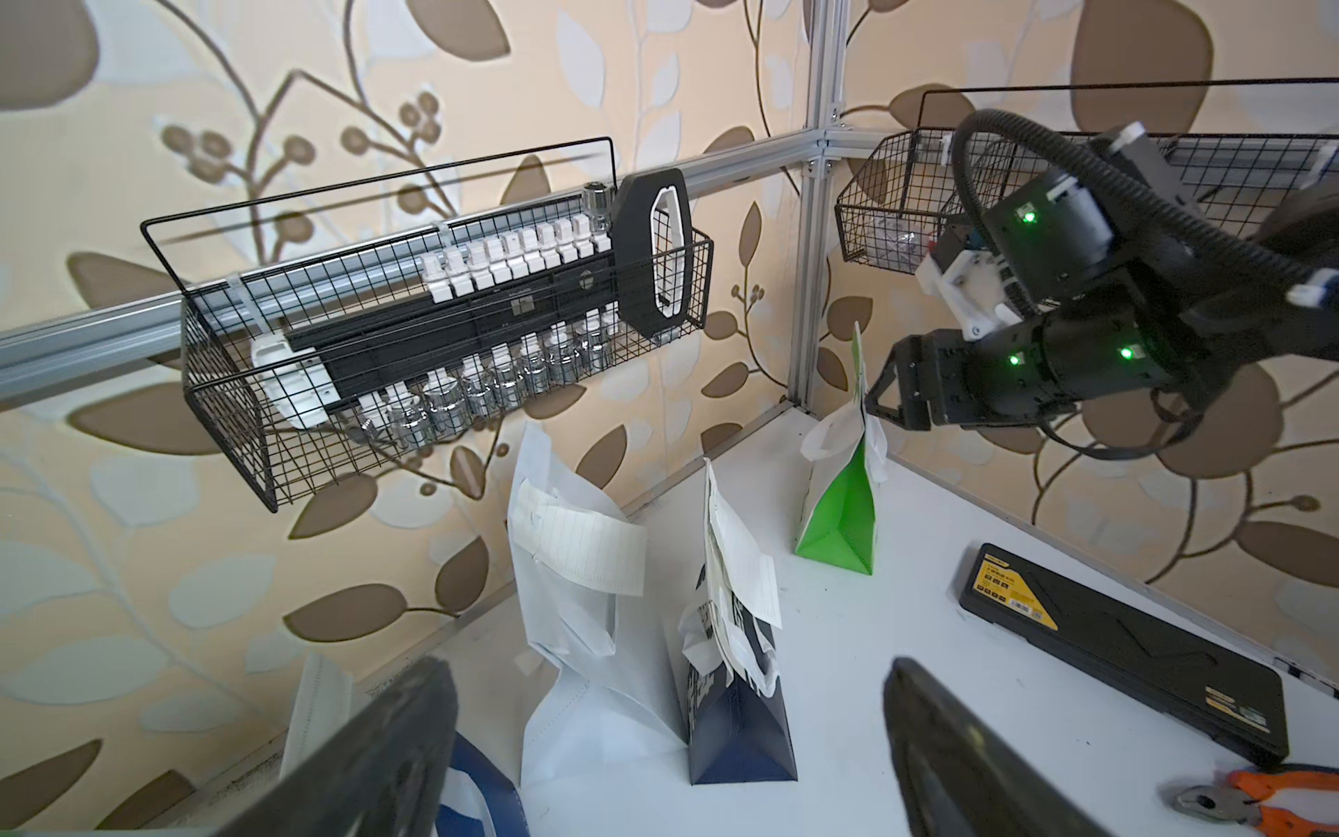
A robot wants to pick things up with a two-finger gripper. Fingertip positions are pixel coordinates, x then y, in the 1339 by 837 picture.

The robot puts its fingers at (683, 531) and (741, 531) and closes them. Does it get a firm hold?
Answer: Yes

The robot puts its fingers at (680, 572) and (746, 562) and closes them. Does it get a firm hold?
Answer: Yes

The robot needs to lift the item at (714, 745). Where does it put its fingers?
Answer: [[677, 536], [768, 529]]

